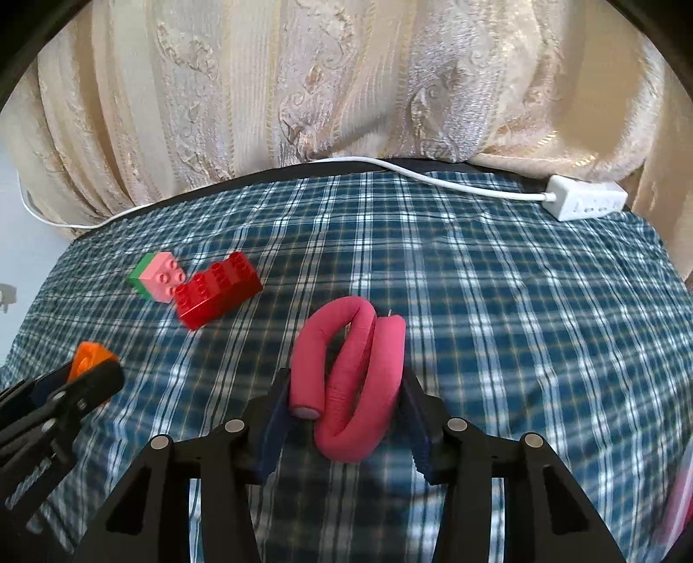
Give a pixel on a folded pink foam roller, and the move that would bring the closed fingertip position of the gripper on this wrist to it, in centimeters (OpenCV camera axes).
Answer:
[351, 381], offset (0.0, -0.3, -1.7)

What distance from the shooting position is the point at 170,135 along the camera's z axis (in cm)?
25.6

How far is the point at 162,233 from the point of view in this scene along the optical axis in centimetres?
27.2

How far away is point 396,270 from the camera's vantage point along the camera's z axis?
0.183 meters

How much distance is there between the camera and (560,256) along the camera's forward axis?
0.582 ft

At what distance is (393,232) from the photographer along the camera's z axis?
0.211 meters

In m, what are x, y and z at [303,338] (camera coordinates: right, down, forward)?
(-0.020, 0.016, 0.120)

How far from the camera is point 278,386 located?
0.104 m

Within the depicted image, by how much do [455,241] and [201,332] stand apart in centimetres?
20.4

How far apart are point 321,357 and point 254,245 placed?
0.474 ft

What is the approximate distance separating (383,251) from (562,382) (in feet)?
0.511

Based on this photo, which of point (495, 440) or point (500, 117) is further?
point (500, 117)

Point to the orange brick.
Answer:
(92,356)

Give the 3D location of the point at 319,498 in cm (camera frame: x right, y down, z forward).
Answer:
(-1.3, 8.9, 9.8)

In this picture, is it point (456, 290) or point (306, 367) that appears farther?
point (456, 290)

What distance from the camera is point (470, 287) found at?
167mm

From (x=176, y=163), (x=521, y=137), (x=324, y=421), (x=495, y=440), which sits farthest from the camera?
(x=176, y=163)

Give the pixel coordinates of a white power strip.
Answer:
(585,202)

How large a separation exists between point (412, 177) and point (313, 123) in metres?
0.138

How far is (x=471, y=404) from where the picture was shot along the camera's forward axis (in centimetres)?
11.9

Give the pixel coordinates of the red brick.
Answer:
(219, 289)
